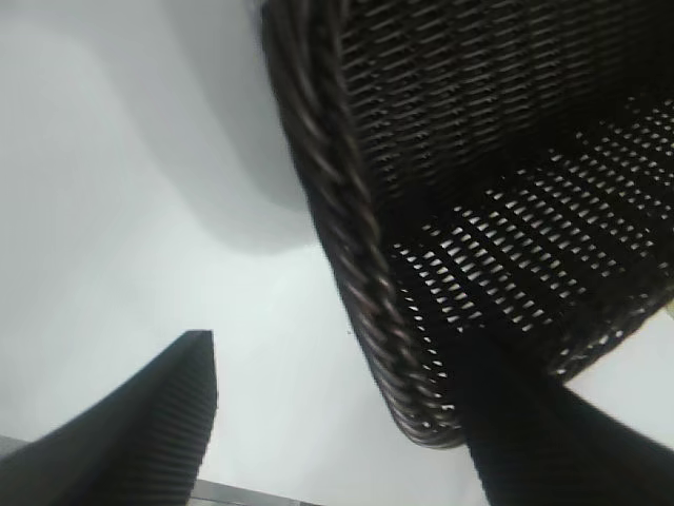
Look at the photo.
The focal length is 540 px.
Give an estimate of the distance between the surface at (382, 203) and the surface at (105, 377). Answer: Estimated: 15.5 centimeters.
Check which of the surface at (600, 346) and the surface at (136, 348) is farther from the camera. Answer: The farther one is the surface at (136, 348).
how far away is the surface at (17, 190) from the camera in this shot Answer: It's about 21.0 centimeters away.
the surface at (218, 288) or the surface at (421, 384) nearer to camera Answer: Looks like the surface at (421, 384).
